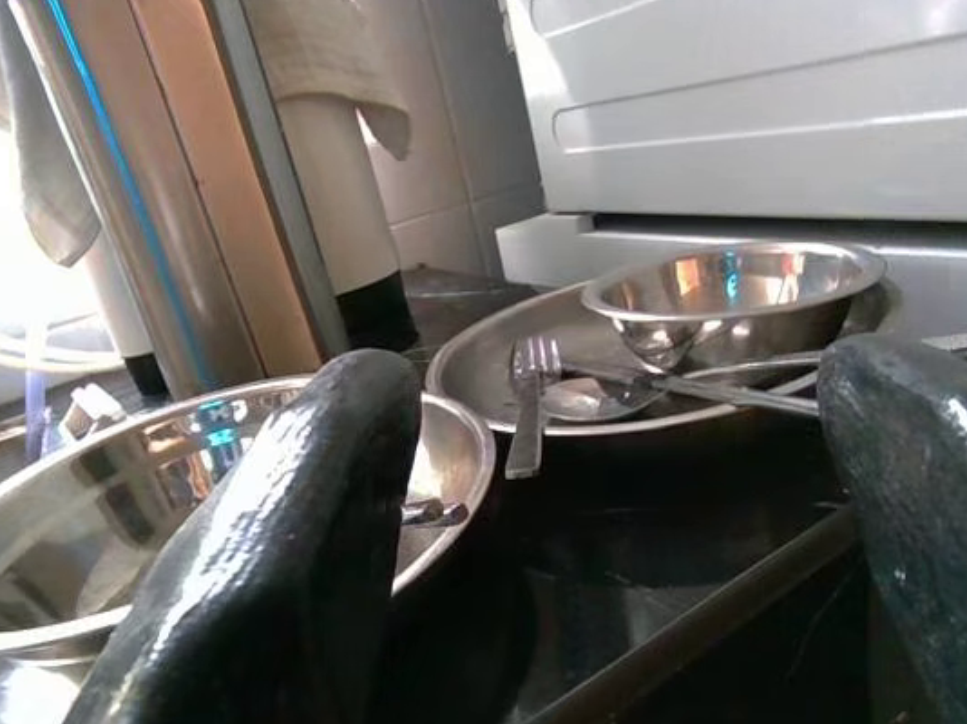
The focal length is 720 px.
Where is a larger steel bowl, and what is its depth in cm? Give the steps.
Location: (743, 321)
Endpoints: (614, 325), (881, 277)
Size in pixels = sqrt((881 - 614)^2 + (325 - 277)^2) = 271 px
Physical size: about 10.1 cm
Distance from the camera = focal length * physical size / size in pixels = 720 * 10.1 / 271 = 26.8 cm
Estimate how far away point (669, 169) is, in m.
0.444
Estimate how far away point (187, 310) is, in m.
0.388
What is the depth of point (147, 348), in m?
0.459
